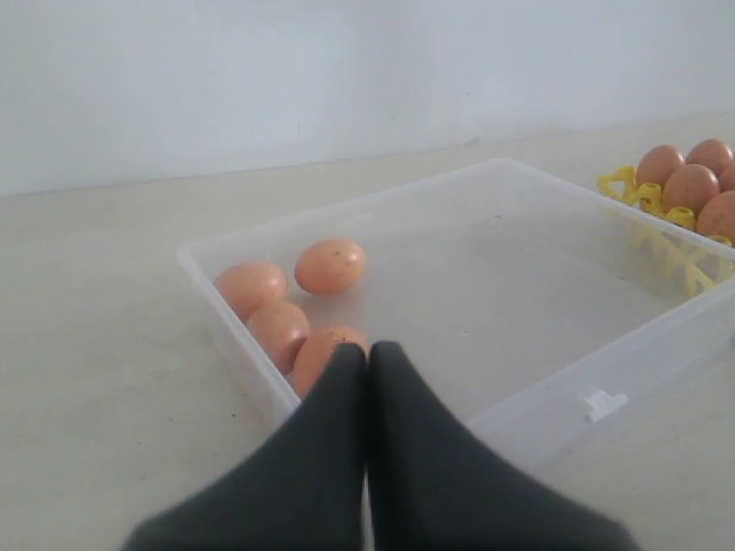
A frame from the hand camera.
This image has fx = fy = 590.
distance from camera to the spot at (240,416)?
approximately 311 mm
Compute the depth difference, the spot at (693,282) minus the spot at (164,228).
approximately -94 mm
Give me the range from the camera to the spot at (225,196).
approximately 534 mm
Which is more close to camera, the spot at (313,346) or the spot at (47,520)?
the spot at (47,520)
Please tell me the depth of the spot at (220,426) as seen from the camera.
approximately 306 mm
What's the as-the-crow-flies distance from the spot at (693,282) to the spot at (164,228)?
approximately 392 mm
